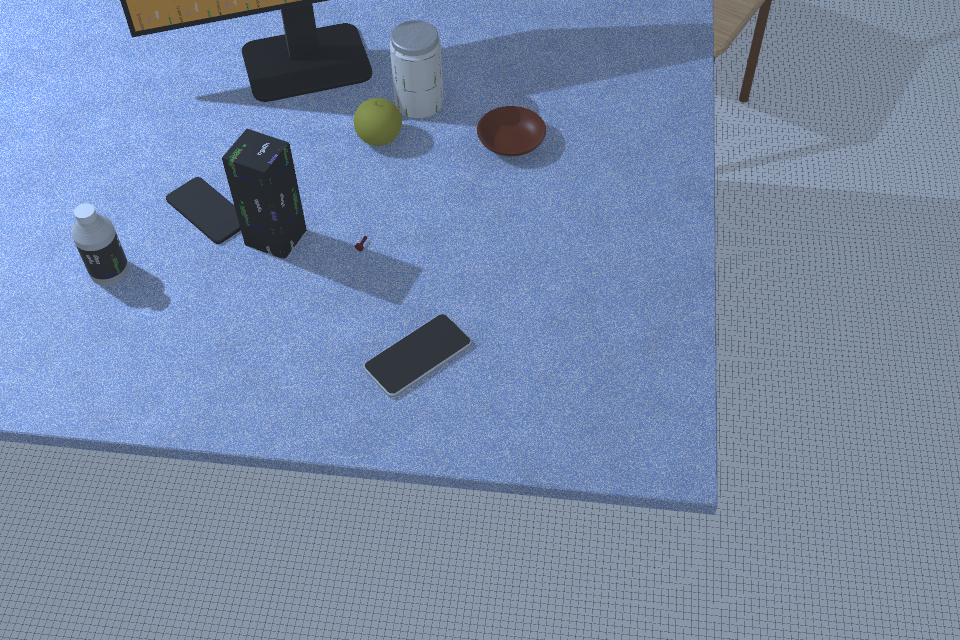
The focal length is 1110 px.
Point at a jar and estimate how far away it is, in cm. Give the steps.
Position in the image: (416, 69)
Opposite edges: (414, 20), (418, 117)
Size in the image = √((418 − 414)² + (117 − 20)²) = 97 px
Actual size ≈ 16.5 cm
Distance = focal length × actual size ÷ size in the image = 1110 × 16.5 ÷ 97 = 188.8 cm
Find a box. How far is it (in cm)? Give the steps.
Position in the image: (265, 193)
Opposite edges: (233, 200), (297, 188)
Size in the image = √((297 − 233)² + (200 − 188)²) = 65 px
Actual size ≈ 9.8 cm
Distance = focal length × actual size ÷ size in the image = 1110 × 9.8 ÷ 65 = 167.4 cm
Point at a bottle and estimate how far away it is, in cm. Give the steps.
Position in the image: (99, 246)
Opposite edges: (79, 252), (116, 236)
Size in the image = √((116 − 79)² + (252 − 236)²) = 40 px
Actual size ≈ 5.8 cm
Distance = focal length × actual size ÷ size in the image = 1110 × 5.8 ÷ 40 = 160.9 cm
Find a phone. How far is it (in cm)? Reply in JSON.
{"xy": [205, 209], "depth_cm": 182.0}
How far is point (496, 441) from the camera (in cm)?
155.6
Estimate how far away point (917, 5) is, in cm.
355.3
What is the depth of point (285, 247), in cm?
175.0
